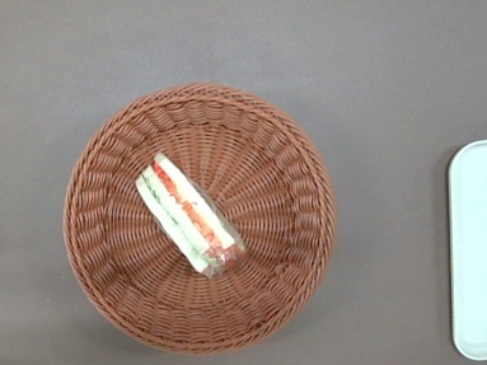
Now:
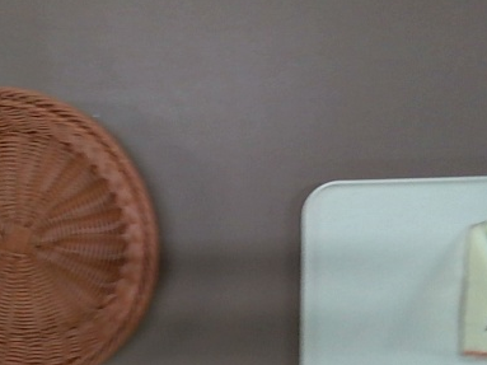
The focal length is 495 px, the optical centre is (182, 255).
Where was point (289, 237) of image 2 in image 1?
[436, 196]
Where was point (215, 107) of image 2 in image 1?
[365, 86]
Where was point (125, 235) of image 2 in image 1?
[294, 207]
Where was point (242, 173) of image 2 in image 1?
[391, 143]
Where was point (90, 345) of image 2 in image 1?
[273, 309]
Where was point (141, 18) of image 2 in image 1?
[296, 12]
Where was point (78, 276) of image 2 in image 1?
[250, 250]
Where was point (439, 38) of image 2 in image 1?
out of view
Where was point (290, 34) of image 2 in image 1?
[429, 15]
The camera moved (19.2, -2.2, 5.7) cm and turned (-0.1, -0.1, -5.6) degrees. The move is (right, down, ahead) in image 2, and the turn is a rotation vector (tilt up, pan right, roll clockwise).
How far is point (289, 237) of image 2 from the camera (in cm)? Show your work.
Match in image 1: (436, 196)
Lens distortion: small
With the camera's turn undone = (436, 196) rotated by (0.1, 0.1, 5.6) degrees = (442, 220)
Shift in x = 442 − 289 = 153 px
Pixels from centre = 442 − 182 = 260 px
Depth = (focal length × move right − pixels from centre × move ahead) ÷ shift = (495 × 19.2 − 260 × 5.7) ÷ 153 = (9504 − 1482) ÷ 153 = 8022 ÷ 153 = 52.4 cm
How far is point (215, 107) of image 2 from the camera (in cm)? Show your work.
Match in image 1: (365, 86)
Lens distortion: small
With the camera's turn undone = (365, 86) rotated by (0.1, 0.1, 5.6) degrees = (382, 104)
Shift in x = 382 − 215 = 167 px
Pixels from centre = 382 − 182 = 200 px
Depth = (focal length × move right − pixels from centre × move ahead) ÷ shift = (495 × 19.2 − 200 × 5.7) ÷ 167 = (9504 − 1140) ÷ 167 = 8364 ÷ 167 = 50.1 cm
